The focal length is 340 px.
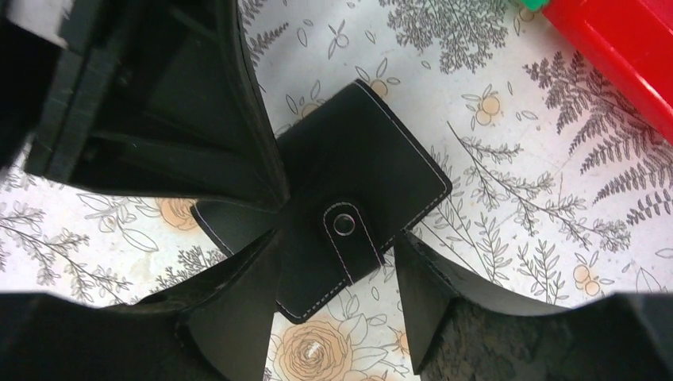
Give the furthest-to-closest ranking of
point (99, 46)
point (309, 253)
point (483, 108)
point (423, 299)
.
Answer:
point (483, 108)
point (309, 253)
point (423, 299)
point (99, 46)

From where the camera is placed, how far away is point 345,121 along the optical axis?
0.166 metres

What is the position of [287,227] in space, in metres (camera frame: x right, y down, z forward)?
(-0.025, 0.016, 0.163)

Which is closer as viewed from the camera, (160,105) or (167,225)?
(160,105)

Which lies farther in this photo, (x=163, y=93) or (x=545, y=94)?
(x=545, y=94)

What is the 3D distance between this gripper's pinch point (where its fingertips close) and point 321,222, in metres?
0.016

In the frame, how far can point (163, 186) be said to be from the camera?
0.119 meters

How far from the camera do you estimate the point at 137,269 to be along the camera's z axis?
0.180 metres

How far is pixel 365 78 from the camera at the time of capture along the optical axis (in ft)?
0.593

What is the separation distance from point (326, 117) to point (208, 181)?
0.065 metres

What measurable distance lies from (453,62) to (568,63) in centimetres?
6.3

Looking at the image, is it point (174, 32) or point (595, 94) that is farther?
point (595, 94)

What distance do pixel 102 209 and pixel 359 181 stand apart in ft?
0.446

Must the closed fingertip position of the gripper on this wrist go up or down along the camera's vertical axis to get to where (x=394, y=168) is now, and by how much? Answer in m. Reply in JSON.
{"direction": "up", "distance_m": 0.031}

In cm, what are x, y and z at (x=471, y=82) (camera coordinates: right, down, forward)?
(7.0, -6.0, 18.3)

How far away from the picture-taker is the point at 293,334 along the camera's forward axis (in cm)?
18.4

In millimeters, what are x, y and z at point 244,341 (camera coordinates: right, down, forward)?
(-25, 39, 91)

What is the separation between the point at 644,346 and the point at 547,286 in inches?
7.17

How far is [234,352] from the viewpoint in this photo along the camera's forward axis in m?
0.083

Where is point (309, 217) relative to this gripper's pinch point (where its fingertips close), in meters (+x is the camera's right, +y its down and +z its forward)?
(-0.014, -0.008, 0.014)

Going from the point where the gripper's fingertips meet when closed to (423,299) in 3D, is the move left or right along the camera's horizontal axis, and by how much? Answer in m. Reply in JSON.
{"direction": "right", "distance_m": 0.025}

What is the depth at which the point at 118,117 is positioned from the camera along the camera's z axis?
0.095 metres

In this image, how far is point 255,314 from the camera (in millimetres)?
102

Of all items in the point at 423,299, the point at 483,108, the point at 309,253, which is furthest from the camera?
the point at 483,108

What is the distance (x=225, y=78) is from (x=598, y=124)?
195 millimetres

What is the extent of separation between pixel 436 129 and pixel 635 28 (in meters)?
0.090

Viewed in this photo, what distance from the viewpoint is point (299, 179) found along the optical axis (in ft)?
0.537
